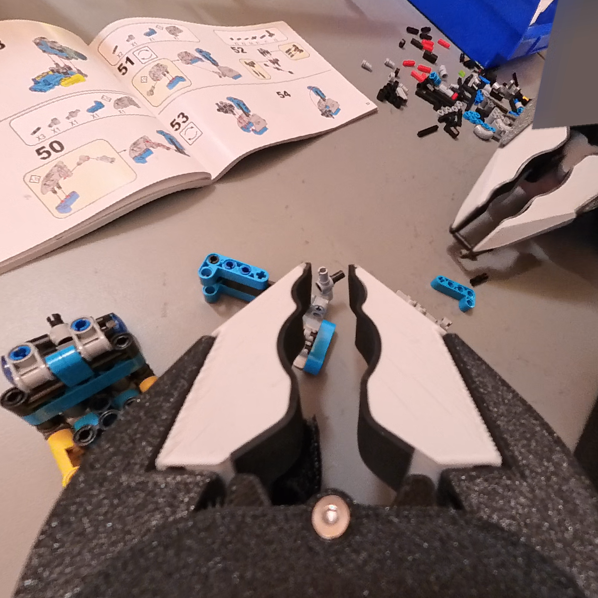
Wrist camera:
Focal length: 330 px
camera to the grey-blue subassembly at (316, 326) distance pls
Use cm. 18.8 cm
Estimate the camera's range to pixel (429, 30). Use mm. 404 mm
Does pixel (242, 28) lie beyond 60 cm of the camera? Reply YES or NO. NO
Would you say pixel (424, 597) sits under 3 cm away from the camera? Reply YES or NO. NO
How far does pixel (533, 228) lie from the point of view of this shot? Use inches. 8.0 in
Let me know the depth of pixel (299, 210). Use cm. 22.8 cm
